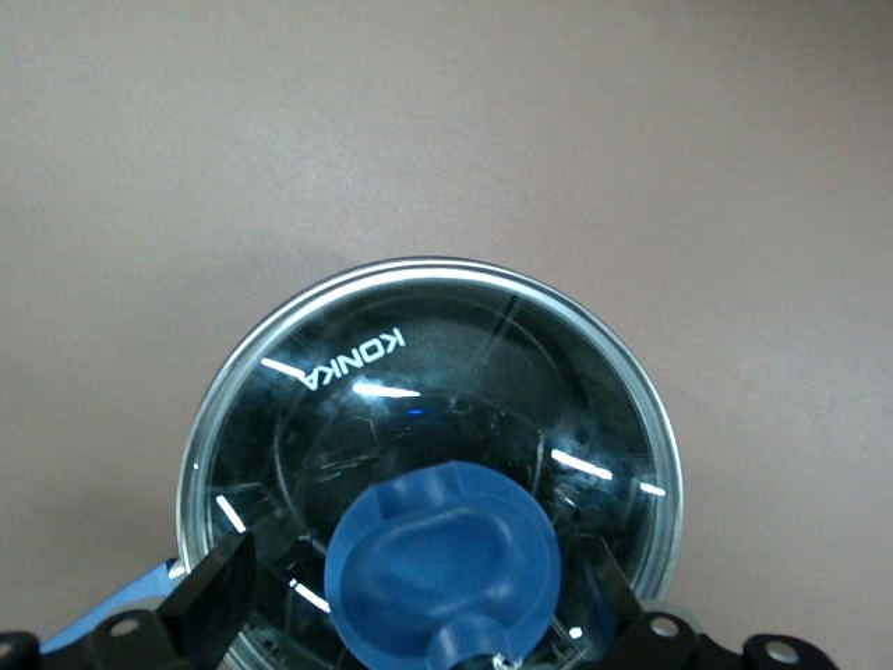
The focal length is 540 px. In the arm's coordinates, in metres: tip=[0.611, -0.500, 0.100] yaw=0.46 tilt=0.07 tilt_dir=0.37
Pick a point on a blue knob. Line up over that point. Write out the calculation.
Blue knob: pixel (445, 564)
Spot straight below the gripper: (416, 545)
Error right in the image ~ 0.007 m
Error up in the image ~ 0.009 m (as if seen from straight overhead; perspective puts the point's pixel below the landing spot)
Image right, in the arm's axes = (cos(yaw), sin(yaw)) = (cos(0.46), sin(0.46)) = (0.896, 0.444)
Image up, in the arm's axes = (-sin(yaw), cos(yaw)) = (-0.444, 0.896)
Move = error right * image right + error up * image up = 0.007 * (0.896, 0.444) + 0.009 * (-0.444, 0.896) = (0.002, 0.011) m
Goal = tip + move = (0.611, -0.500) + (0.002, 0.011) = (0.613, -0.489) m
Length of the move = sqrt(0.002**2 + 0.011**2) = 0.011 m
Already lined up (within 0.02 m)? 0.011 < 0.02, so yes
